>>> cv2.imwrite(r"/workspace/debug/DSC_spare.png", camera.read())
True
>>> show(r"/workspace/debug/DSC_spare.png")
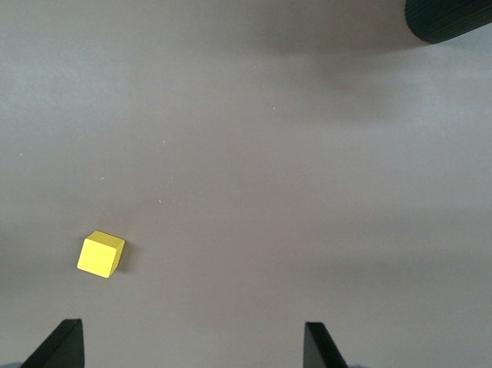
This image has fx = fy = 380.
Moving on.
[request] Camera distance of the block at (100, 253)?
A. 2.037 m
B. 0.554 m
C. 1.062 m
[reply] B.
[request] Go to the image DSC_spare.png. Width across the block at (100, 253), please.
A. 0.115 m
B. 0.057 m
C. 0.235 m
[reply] B.
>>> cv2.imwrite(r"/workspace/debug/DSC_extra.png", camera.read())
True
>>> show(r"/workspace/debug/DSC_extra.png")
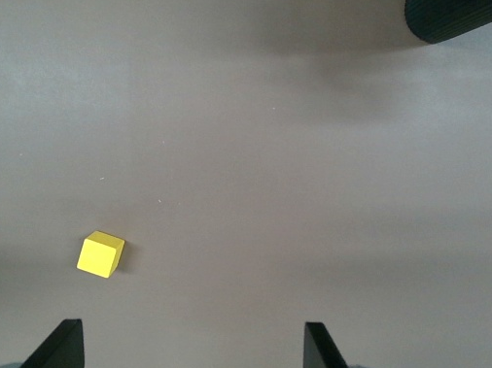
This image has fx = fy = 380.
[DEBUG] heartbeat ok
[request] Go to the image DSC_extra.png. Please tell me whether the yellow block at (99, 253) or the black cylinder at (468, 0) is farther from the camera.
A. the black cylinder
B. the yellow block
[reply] B.
